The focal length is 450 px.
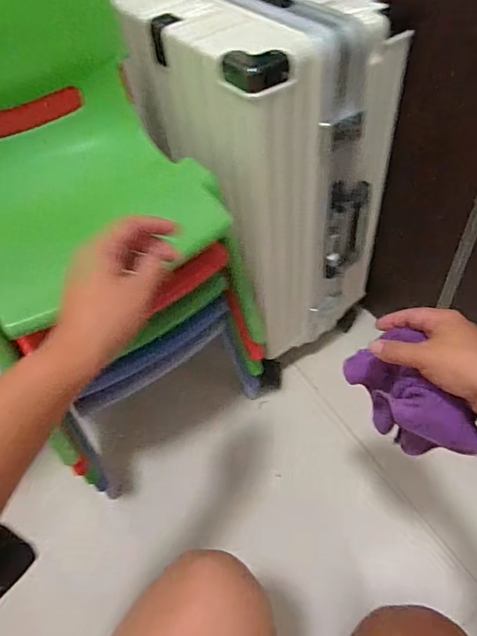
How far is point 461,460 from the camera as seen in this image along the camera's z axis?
81.5 centimetres

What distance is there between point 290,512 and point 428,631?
20.67 inches

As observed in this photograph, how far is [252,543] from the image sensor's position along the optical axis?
2.796 ft

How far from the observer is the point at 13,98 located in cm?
57.6

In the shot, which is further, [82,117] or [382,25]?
[82,117]

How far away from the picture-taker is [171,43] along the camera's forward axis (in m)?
0.567

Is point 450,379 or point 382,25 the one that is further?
point 382,25

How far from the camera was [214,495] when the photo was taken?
0.877 m

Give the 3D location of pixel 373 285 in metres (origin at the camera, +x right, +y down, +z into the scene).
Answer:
(0.286, -0.069, 0.939)

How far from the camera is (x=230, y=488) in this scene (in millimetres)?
886

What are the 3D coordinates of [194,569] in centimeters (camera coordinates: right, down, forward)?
(-3.5, 20.3, 38.5)

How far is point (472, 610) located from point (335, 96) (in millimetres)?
809

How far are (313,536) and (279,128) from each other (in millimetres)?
715

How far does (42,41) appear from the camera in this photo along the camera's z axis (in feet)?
1.832

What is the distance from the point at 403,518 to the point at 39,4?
37.81 inches

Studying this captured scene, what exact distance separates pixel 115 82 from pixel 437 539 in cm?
89.3

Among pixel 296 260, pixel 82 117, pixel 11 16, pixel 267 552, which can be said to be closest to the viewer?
pixel 11 16

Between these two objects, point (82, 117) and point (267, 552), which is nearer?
point (82, 117)

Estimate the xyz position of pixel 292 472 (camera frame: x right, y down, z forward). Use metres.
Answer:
(0.108, 0.298, 0.901)

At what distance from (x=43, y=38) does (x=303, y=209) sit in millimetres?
401

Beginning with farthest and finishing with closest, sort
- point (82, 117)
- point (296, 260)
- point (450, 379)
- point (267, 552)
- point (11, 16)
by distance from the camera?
point (267, 552) → point (296, 260) → point (82, 117) → point (11, 16) → point (450, 379)

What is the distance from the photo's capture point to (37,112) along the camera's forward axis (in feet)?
1.968

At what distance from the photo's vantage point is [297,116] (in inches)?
21.02
